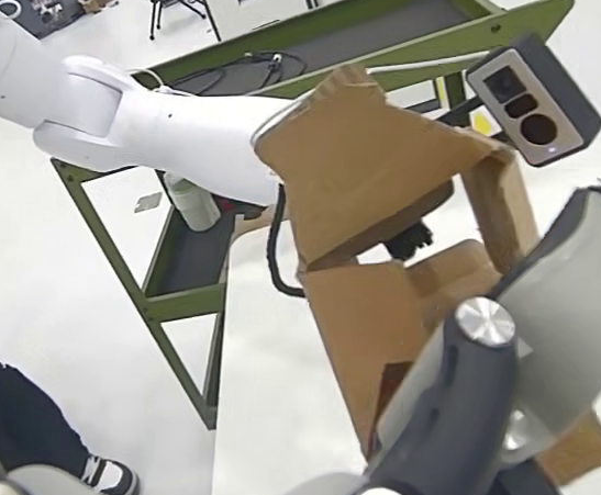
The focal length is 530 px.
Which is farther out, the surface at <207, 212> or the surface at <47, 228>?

surface at <47, 228>

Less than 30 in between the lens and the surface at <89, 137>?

Yes

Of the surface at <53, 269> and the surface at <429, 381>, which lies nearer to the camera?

surface at <429, 381>

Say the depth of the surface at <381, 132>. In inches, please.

6.3

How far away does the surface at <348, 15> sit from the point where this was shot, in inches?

34.6

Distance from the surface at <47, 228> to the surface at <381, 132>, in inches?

88.3

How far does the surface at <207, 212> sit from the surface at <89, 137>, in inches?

24.3

